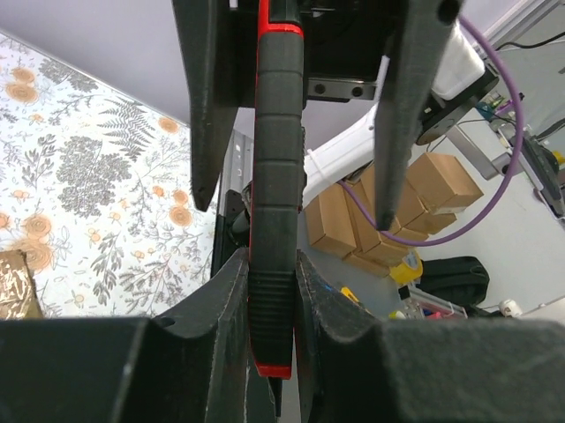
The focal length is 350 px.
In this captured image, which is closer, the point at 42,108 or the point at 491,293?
the point at 42,108

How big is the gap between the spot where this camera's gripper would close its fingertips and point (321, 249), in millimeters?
613

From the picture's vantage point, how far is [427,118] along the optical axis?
0.449 m

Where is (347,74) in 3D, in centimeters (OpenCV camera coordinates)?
(3.8, -7.4, 18.1)

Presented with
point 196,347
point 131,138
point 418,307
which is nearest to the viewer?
point 196,347

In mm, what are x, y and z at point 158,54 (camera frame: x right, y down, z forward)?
(-221, -303, 647)

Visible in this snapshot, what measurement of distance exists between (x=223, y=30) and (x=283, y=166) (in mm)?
67

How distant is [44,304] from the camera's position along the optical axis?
0.389 metres

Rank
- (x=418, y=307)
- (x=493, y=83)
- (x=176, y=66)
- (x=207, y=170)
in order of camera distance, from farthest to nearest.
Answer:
(x=418, y=307), (x=176, y=66), (x=493, y=83), (x=207, y=170)

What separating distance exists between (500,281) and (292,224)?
8.147 feet

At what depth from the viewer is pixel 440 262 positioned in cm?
237.0

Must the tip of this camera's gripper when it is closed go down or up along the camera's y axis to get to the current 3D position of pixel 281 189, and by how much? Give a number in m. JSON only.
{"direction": "up", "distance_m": 0.026}

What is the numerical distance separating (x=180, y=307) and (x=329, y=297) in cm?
3.8

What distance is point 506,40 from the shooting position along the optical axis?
0.640 meters

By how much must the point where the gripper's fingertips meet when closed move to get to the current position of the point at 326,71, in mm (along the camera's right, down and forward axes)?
(28, -93, 32)

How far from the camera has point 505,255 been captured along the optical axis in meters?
2.140

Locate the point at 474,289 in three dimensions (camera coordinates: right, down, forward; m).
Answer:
(1.247, 0.469, 2.150)

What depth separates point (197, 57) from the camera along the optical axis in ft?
0.426

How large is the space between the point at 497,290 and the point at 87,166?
238.4cm

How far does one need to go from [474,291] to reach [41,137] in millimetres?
2367

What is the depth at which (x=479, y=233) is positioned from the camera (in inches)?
90.05

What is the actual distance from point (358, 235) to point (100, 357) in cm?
76.3

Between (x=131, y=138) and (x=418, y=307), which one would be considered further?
(x=418, y=307)

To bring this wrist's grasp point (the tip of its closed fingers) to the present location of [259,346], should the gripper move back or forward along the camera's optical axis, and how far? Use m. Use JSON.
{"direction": "back", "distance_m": 0.029}

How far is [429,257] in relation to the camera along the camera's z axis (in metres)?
2.525

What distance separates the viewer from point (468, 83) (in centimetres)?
40.4

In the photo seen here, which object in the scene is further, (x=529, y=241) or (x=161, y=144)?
(x=529, y=241)
